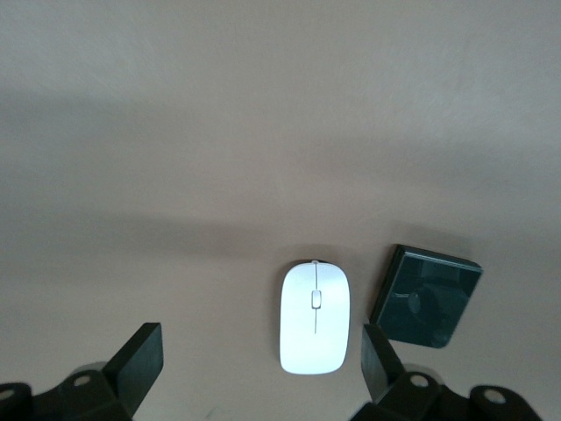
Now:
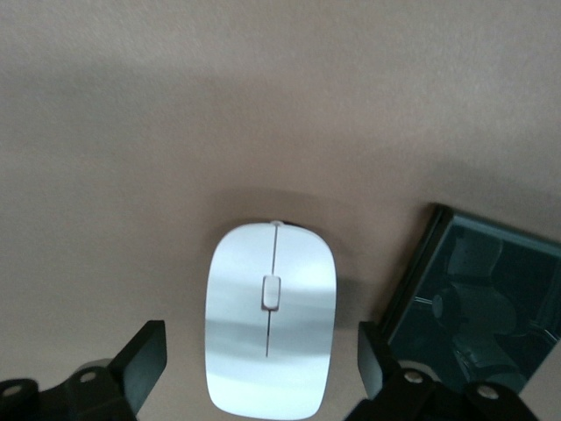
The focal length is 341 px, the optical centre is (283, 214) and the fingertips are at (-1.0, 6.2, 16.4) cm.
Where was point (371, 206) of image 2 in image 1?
[363, 248]
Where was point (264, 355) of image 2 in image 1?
[313, 333]
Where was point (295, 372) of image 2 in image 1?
[330, 341]
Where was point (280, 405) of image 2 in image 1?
[322, 361]
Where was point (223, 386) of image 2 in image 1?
[290, 353]
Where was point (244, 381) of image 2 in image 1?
[303, 348]
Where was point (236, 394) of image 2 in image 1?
[297, 358]
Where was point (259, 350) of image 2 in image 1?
[311, 330]
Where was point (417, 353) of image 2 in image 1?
[394, 325]
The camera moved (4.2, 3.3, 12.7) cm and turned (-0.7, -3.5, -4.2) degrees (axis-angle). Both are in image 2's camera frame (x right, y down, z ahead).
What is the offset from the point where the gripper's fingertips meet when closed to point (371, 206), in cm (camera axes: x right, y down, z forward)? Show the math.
Match in image 1: (363, 248)
Lens distortion: small
Corrected for the turn = (363, 248) rotated by (0.7, 3.5, 4.2) degrees = (383, 251)
Disparity in y = 251 − 206 = 45 px
Pixels from centre = 251 − 214 = 37 px
Depth = (focal length × move down − pixels from centre × move ahead) ÷ disparity = (341 × 3.3 − 37 × 12.7) ÷ 45 = (1125.3 − 469.9) ÷ 45 = 655.4 ÷ 45 = 14.6 cm
Right of the camera = (x − centre x) × depth ÷ focal length = (371 − 283) × 14.6 ÷ 341 = 3.8 cm
Down from the camera = (y − centre y) × depth ÷ focal length = (206 − 214) × 14.6 ÷ 341 = -0.3 cm
Offset = (right, down, depth) − fingertips = (3.8, -0.3, 14.6) − (-1.0, 6.2, 16.4) = (4.8, -6.5, -1.8) cm
Would the fingertips close on that exact spot? no
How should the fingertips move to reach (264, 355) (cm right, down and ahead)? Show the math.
Match in image 1: (313, 333)
Lens distortion: small
Corrected for the turn = (313, 333) rotated by (0.7, 3.5, 4.2) degrees = (325, 332)
Disparity in x = 325 − 264 = 61 px
Pixels from centre = 325 − 283 = 42 px
Depth = (focal length × move right − pixels from centre × move ahead) ÷ disparity = (341 × 4.2 − 42 × 12.7) ÷ 61 = (1432.2 − 533.4) ÷ 61 = 898.8 ÷ 61 = 14.7 cm
Right of the camera = (x − centre x) × depth ÷ focal length = (264 − 283) × 14.7 ÷ 341 = -0.8 cm
Down from the camera = (y − centre y) × depth ÷ focal length = (355 − 214) × 14.7 ÷ 341 = 6.1 cm
Offset = (right, down, depth) − fingertips = (-0.8, 6.1, 14.7) − (-1.0, 6.2, 16.4) = (0.2, -0.1, -1.7) cm
Would the fingertips close on that exact spot? yes
